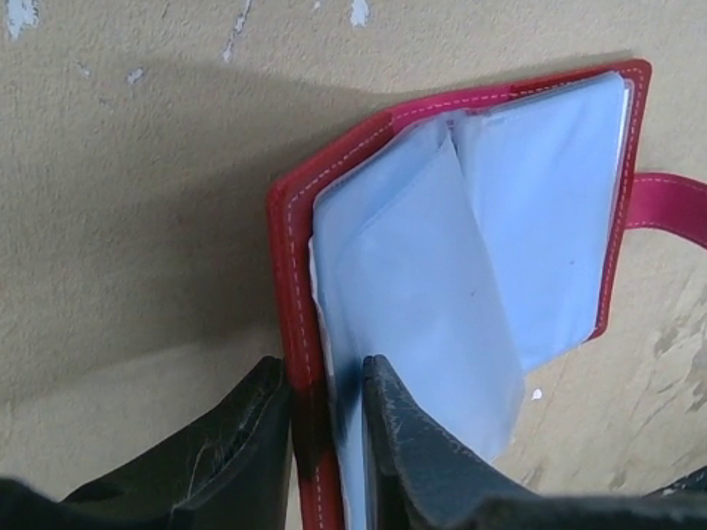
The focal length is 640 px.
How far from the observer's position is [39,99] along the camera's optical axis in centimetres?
12.0

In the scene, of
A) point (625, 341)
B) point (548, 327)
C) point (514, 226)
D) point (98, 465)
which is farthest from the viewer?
point (625, 341)

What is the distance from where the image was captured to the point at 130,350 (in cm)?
15.1

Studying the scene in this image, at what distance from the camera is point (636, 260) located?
0.245m

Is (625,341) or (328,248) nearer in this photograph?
(328,248)

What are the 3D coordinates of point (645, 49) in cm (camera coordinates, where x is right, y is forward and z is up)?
(9.4, 20.2, 6.9)

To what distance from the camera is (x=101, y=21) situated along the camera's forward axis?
4.74 inches

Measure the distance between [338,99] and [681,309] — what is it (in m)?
0.205

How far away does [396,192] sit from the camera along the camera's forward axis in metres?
0.152

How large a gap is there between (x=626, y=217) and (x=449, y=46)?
99 mm

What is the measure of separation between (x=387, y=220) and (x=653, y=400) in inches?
8.46

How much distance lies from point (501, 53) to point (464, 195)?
40 mm

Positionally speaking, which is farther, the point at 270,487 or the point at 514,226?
the point at 514,226

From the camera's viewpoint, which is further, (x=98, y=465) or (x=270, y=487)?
(x=98, y=465)

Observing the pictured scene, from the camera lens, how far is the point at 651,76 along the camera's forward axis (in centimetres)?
20.3

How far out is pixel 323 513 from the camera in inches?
5.83

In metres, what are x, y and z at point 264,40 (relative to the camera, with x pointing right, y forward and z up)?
(-0.019, 0.138, 0.049)

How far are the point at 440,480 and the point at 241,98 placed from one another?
96 millimetres

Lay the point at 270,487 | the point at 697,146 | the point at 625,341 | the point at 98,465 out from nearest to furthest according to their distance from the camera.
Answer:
1. the point at 270,487
2. the point at 98,465
3. the point at 697,146
4. the point at 625,341

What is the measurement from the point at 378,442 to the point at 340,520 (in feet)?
0.231

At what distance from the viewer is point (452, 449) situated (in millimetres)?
89

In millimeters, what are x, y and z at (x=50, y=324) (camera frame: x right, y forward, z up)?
(-66, 138, -13)

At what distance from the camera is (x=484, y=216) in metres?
0.181
